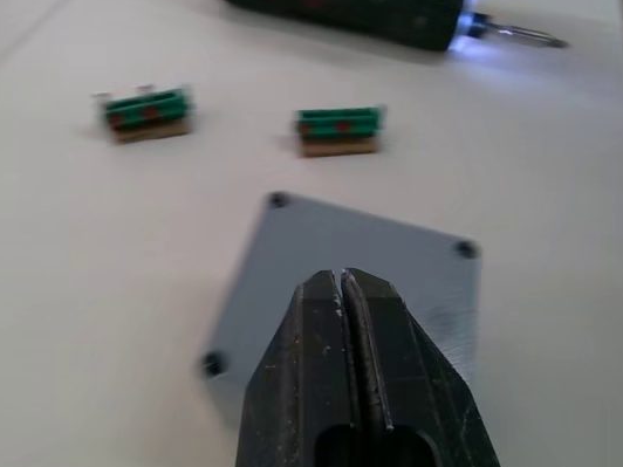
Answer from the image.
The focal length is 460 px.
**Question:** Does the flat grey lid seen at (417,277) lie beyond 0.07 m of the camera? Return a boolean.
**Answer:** True

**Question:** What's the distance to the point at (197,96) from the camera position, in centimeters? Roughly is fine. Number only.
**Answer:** 28

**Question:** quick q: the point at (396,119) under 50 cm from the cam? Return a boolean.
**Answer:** True

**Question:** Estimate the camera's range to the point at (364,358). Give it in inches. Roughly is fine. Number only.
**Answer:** 3

